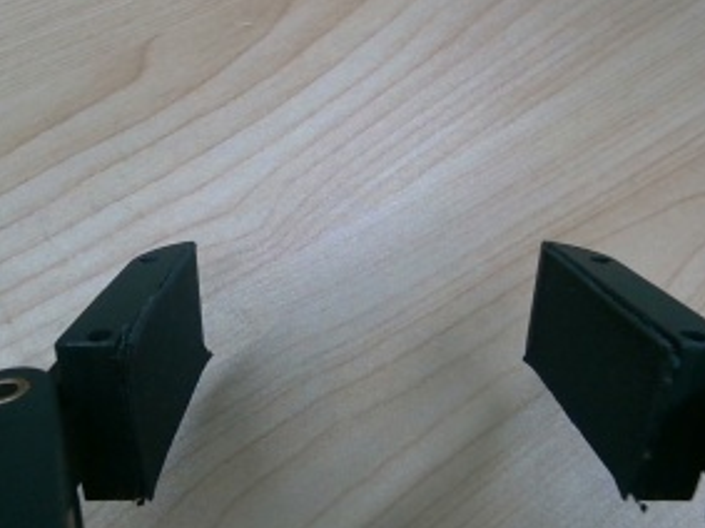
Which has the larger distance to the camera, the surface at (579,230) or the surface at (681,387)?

I think the surface at (579,230).

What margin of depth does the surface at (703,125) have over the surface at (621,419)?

Looks like 75 mm.

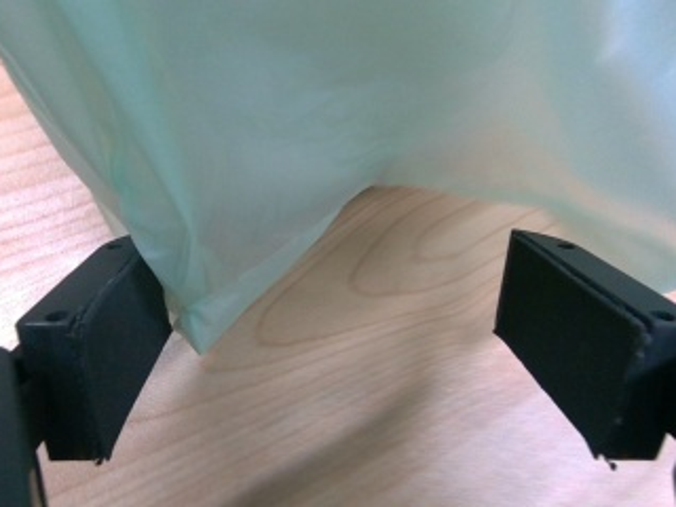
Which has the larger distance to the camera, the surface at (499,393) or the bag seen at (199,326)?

I think the surface at (499,393).

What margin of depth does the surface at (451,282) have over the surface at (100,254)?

Looks like 54 mm.

